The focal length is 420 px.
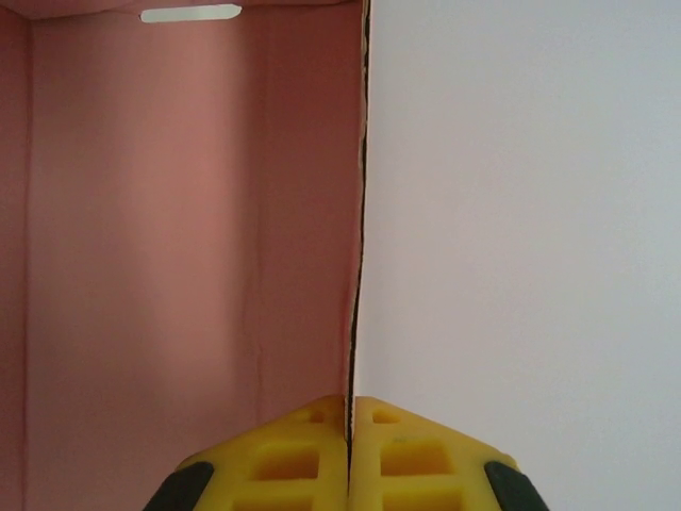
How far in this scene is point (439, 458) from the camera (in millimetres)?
67

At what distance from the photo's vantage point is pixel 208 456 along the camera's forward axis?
65 millimetres

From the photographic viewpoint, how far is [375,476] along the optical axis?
6.1 cm

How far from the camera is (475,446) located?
2.72 inches

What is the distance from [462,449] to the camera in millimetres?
66

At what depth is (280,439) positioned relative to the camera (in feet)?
0.233

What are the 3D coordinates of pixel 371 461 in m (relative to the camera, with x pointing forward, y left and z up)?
(0.065, -0.005, -0.032)

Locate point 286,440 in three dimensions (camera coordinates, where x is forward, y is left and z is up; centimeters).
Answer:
(7.1, 1.0, -3.2)

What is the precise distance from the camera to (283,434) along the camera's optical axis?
0.236 feet

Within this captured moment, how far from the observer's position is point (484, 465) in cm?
6.3

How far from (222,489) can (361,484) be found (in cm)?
1.9

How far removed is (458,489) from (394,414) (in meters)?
0.024

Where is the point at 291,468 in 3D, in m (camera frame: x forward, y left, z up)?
(0.069, 0.009, -0.036)

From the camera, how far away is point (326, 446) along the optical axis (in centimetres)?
6.9
